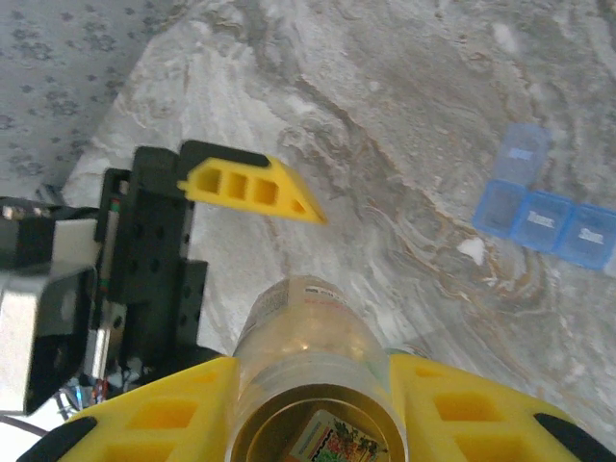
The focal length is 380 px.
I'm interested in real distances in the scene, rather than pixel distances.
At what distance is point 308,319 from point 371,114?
292 millimetres

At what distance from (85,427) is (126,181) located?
0.434ft

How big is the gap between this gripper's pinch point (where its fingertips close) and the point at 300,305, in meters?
0.025

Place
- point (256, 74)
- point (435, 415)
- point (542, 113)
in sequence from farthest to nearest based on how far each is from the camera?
point (256, 74) > point (542, 113) > point (435, 415)

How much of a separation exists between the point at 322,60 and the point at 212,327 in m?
0.306

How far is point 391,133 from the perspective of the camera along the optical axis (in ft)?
1.126

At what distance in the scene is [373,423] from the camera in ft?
0.255

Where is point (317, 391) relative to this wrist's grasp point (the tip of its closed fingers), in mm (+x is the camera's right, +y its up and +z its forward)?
(1, 2, -15)

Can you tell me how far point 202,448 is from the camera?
59 mm

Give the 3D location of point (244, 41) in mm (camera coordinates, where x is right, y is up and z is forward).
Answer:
(-78, 229, 451)

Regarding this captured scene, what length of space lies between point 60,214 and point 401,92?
0.288 meters

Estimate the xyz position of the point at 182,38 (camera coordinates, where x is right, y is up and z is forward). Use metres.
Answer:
(-0.172, 0.263, 0.506)

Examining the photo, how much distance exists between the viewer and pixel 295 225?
375 mm

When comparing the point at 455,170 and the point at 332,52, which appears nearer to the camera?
the point at 455,170

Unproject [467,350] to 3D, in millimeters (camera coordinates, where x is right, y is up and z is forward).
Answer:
(120, -91, 285)

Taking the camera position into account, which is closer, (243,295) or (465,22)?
(465,22)

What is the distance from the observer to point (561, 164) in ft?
0.906

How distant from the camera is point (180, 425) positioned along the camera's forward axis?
0.236 feet

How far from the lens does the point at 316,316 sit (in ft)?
0.349

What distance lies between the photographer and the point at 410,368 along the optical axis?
0.081m

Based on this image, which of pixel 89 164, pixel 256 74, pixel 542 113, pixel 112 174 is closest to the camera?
pixel 112 174

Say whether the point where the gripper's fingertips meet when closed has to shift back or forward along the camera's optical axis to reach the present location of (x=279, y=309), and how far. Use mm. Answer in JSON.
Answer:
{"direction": "forward", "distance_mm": 24}

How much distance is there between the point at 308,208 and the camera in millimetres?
164

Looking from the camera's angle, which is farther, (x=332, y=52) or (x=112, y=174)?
(x=332, y=52)

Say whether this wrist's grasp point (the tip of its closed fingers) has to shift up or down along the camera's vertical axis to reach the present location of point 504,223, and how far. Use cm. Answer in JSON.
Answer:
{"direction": "up", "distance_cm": 4.1}

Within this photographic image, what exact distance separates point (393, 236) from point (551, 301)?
0.125 m

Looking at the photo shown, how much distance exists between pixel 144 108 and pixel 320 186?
0.310 metres
